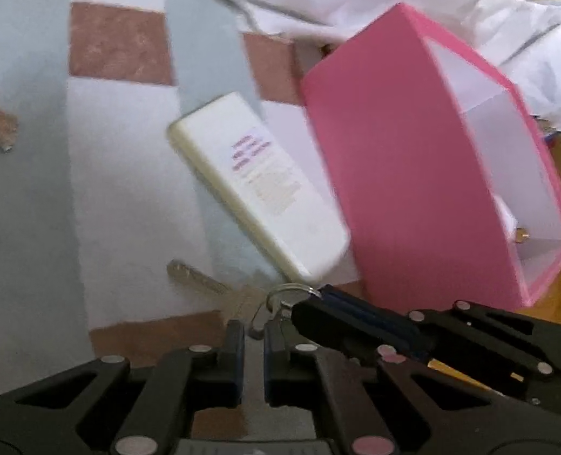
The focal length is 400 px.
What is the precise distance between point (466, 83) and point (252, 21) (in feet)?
0.769

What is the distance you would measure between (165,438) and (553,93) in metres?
0.625

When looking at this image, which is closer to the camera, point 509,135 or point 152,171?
point 152,171

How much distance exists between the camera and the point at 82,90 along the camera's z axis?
0.195 m

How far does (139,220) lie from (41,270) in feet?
0.186

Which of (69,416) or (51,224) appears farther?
(51,224)

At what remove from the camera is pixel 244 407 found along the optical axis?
0.642 feet

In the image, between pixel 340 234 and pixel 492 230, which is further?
pixel 340 234

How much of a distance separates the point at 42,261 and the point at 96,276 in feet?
0.087

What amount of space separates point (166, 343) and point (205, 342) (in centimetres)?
2.1

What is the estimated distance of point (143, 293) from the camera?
18.4 cm

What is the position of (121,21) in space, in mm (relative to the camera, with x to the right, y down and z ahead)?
(-102, -136, 225)

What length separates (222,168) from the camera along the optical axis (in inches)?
8.47

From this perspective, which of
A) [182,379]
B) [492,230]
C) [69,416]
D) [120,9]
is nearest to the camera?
[69,416]

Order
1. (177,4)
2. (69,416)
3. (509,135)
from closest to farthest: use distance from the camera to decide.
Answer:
1. (69,416)
2. (177,4)
3. (509,135)

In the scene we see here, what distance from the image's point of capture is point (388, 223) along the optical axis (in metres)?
0.256

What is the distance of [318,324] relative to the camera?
17.2 cm

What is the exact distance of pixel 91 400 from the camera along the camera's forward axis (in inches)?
2.71

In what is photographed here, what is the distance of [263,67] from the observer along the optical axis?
0.292m

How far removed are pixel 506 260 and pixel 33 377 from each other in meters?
0.239

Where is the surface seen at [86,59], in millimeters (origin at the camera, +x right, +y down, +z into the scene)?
(-112, -100, 202)

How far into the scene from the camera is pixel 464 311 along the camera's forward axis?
6.58 inches

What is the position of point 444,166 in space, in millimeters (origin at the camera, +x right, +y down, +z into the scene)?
(96, -36, 220)
